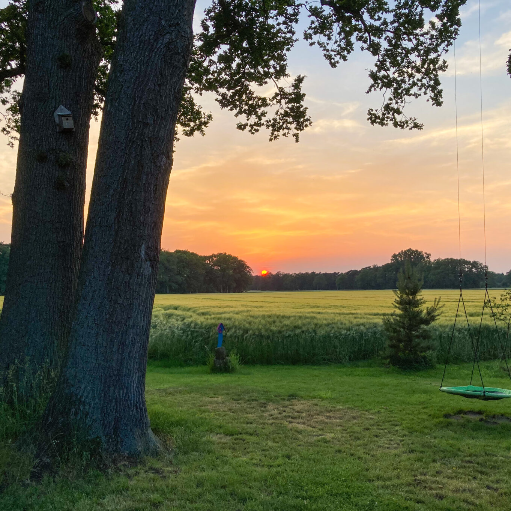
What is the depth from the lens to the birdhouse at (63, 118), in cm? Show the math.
Edges: (60, 105), (66, 131)
True size across the view ≈ 33.8 cm
Size in the image = √((66 - 60)² + (131 - 105)²) = 27 px
Focal length ≈ 450 px
Depth = focal length × true size / size in the image = 450 × 33.8 / 27 = 563.3 cm
